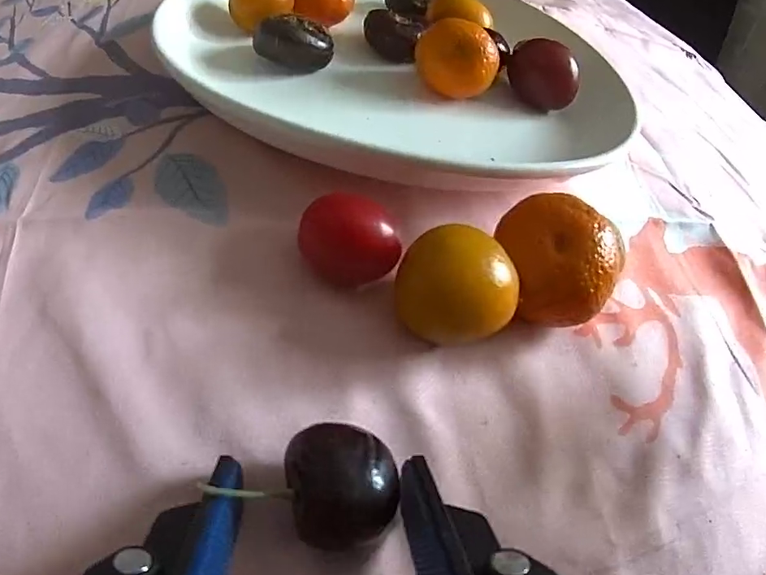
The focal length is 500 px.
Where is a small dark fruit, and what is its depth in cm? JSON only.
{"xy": [339, 472], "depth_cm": 10.8}
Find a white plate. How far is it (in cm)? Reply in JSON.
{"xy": [366, 115], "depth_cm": 20.6}
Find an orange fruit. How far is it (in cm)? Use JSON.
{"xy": [569, 255], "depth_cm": 13.8}
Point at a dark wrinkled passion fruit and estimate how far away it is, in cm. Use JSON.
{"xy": [393, 35], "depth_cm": 22.5}
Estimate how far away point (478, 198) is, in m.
0.19
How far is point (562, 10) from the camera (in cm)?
32.4
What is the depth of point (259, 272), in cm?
16.4
